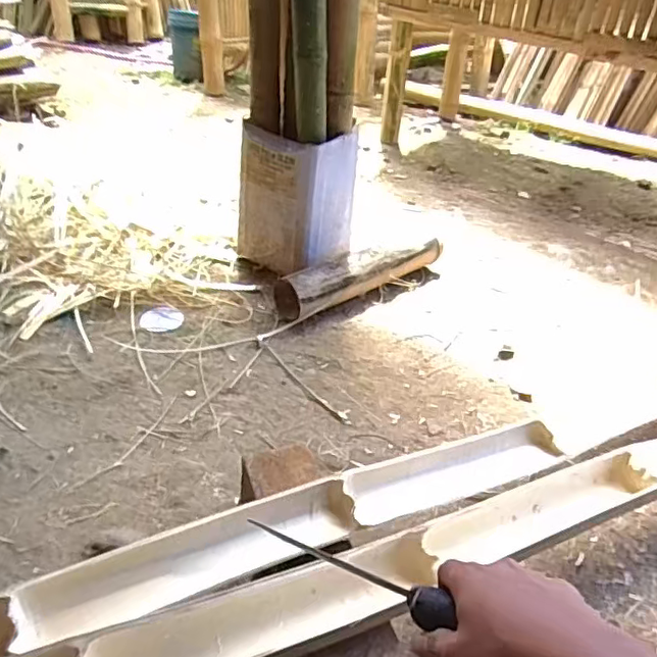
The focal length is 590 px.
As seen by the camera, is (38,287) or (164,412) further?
(38,287)

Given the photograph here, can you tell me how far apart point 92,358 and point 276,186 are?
55.9 cm

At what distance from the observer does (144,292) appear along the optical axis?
1347 millimetres

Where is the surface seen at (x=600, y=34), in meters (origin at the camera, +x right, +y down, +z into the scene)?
(0.812, -0.879, 1.757)

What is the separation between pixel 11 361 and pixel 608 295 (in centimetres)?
142.6

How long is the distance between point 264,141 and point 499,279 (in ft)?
2.294

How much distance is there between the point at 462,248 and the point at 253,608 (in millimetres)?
1203

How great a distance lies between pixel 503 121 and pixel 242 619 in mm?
2556

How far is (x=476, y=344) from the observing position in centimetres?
130.5

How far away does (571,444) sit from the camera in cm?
105.9

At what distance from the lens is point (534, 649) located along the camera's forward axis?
1.055ft

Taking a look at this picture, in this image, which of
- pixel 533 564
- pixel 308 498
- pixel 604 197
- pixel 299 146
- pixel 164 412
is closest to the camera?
pixel 308 498

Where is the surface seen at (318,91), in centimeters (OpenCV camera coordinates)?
(-2.0, -48.7, 120.8)

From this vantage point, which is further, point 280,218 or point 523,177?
point 523,177

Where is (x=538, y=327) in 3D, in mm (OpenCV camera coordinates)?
(492, -1, 1380)

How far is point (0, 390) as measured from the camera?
1.071 metres

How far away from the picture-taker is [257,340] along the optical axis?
49.45 inches

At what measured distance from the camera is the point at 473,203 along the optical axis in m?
1.961

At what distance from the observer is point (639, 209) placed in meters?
2.096

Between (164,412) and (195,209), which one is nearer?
(164,412)

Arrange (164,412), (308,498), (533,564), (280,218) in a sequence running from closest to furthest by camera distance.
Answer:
(308,498) → (533,564) → (164,412) → (280,218)

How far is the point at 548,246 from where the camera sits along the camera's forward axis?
1.755 metres

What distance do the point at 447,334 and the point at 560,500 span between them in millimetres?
529
